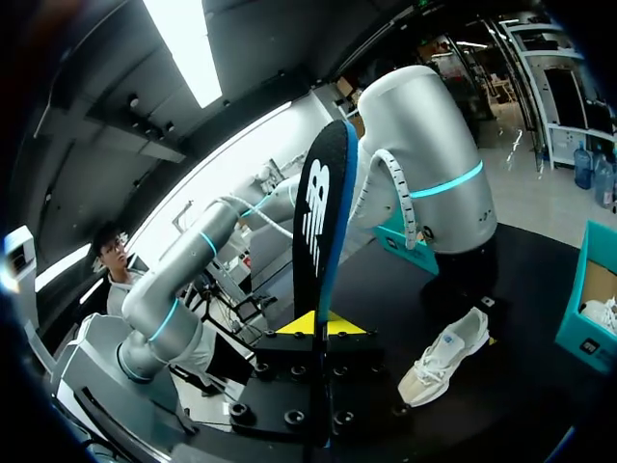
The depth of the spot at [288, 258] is 1.39 metres.
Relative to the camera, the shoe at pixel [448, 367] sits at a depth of 0.28 metres.
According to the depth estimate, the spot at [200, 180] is 4.00 metres from the camera.
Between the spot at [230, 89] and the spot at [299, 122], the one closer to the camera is the spot at [230, 89].
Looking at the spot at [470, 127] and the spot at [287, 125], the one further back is the spot at [287, 125].
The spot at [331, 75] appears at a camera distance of 3.97 metres.
